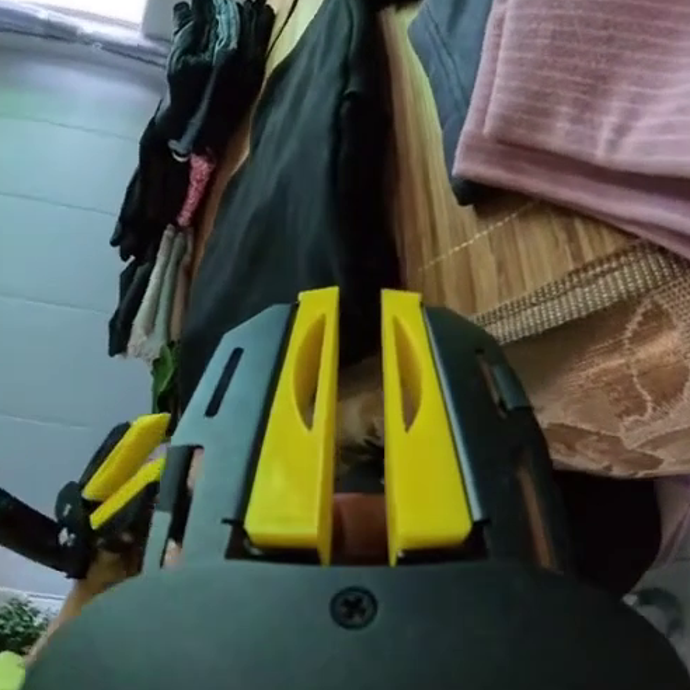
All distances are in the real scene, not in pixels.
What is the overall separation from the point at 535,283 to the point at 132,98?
312.1cm

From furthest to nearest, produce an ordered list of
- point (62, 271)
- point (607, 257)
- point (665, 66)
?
point (62, 271) → point (607, 257) → point (665, 66)

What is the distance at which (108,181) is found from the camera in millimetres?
2055

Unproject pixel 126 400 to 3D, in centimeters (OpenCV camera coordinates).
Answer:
(-114.4, 30.6, 187.9)

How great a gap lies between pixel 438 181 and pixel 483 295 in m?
0.083

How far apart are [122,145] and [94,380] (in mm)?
1531

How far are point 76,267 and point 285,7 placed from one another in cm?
180.1

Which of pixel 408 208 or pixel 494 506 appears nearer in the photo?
pixel 494 506

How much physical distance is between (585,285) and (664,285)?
31 mm

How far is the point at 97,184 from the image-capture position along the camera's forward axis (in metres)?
2.016

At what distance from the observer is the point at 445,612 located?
0.047 m

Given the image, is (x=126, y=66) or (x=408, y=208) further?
(x=126, y=66)

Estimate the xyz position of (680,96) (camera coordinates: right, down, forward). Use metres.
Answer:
(0.097, -0.069, 0.071)

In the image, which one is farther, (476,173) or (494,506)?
(476,173)

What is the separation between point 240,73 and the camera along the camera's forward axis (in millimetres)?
736

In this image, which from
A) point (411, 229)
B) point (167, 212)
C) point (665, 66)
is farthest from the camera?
point (167, 212)

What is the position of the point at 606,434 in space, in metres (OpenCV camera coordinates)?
(0.128, 0.047, 0.166)

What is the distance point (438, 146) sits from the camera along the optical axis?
21.8cm

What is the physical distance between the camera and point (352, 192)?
223 millimetres

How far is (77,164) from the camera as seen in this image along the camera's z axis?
1962 mm

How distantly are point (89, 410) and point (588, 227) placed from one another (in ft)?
7.229

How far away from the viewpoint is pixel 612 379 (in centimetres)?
14.0

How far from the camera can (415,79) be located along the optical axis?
250mm
